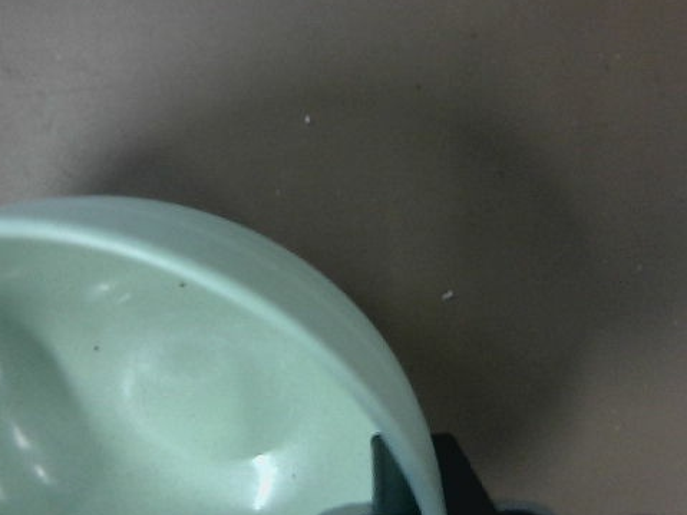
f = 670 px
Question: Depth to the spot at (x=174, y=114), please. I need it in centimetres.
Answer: 14.9 cm, roughly.

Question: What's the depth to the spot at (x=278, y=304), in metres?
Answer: 0.134 m from the camera.

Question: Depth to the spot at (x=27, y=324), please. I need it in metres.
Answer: It's about 0.176 m away.

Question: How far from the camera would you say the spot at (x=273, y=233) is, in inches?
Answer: That's 6.2 in.

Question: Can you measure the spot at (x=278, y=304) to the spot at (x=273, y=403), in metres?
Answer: 0.054 m or so.

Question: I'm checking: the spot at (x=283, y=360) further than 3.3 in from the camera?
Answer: yes

